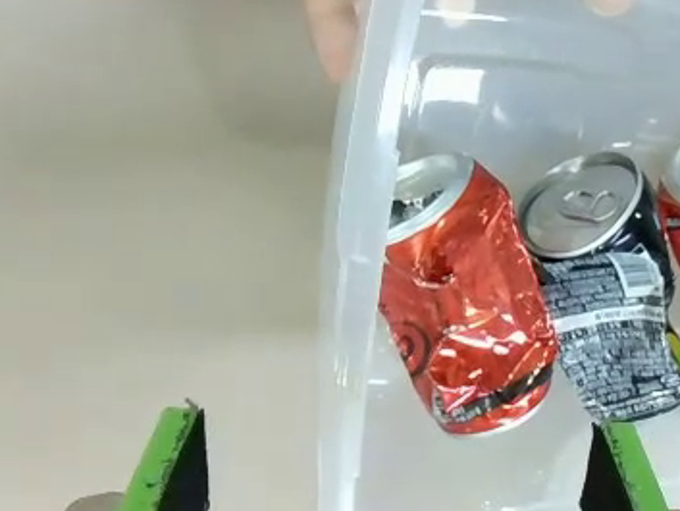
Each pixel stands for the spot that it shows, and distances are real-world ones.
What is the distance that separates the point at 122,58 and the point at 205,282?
0.387 feet

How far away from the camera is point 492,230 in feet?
0.75

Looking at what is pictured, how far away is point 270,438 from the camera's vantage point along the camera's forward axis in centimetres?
39.4

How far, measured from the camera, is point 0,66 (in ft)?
0.92

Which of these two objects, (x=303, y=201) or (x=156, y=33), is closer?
(x=156, y=33)

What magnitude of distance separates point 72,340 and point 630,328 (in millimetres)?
262

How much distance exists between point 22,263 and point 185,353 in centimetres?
9.8

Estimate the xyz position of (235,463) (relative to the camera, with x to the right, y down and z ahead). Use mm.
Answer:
(-61, 122, 394)

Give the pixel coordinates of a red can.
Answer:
[459,299]

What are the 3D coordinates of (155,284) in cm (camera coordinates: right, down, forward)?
(-9.2, 1.4, 34.0)

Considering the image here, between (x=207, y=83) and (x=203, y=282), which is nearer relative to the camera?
(x=207, y=83)

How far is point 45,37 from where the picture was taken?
0.921ft

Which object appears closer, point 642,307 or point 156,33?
point 642,307

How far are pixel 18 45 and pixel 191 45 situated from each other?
0.08m

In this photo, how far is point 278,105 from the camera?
325 millimetres

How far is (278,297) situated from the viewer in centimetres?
36.2

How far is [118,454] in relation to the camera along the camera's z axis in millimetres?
369

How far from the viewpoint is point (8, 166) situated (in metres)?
0.30
